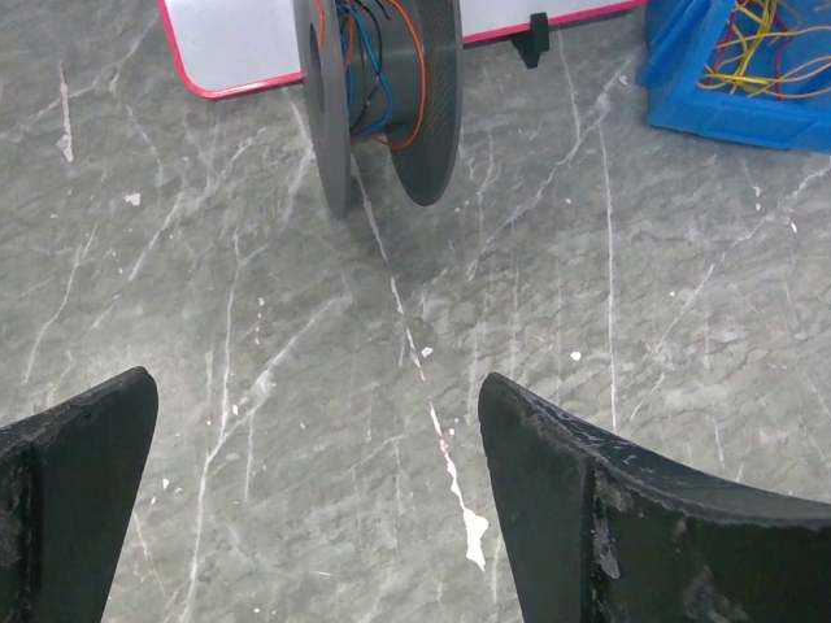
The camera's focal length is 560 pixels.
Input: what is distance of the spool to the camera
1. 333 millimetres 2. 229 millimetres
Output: 1
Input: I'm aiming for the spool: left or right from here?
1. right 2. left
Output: 1
